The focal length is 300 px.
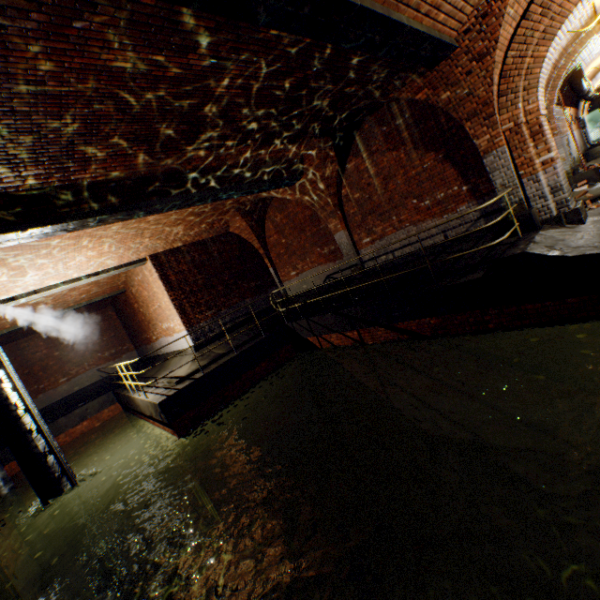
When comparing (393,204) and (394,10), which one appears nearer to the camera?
(394,10)

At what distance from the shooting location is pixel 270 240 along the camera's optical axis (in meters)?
13.7

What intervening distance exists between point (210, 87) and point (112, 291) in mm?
12829

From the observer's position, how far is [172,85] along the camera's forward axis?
4.16 meters

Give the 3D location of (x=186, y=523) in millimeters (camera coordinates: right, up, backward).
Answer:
(-3960, -7773, -10430)

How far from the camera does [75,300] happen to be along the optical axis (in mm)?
13219

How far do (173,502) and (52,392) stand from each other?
989cm

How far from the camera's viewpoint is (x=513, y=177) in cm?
680

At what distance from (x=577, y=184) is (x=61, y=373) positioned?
24.6 m

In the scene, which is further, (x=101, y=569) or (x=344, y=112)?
(x=101, y=569)

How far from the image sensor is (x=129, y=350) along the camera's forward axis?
740 inches

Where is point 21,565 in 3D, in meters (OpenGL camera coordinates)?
(-8.93, -8.51, -9.60)

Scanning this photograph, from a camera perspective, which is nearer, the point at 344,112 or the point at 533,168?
the point at 533,168

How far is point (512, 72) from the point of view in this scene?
6.21 m

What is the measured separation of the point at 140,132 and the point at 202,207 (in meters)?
4.77

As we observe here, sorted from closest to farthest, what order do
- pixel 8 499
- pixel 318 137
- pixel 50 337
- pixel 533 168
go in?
pixel 533 168 → pixel 318 137 → pixel 8 499 → pixel 50 337

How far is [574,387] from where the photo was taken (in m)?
5.78

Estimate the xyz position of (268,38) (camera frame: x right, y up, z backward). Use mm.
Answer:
(-399, 3318, -3812)

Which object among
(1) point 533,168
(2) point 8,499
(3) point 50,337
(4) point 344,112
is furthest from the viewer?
(3) point 50,337

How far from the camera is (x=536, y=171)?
656 cm

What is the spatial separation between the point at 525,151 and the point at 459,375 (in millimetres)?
5254

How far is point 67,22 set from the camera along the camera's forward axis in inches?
106

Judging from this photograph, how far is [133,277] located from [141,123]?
10004mm
